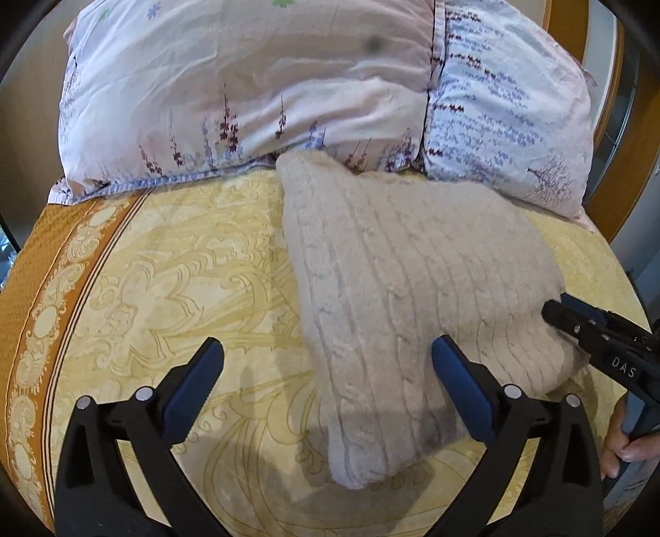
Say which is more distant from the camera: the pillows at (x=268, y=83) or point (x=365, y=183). the pillows at (x=268, y=83)
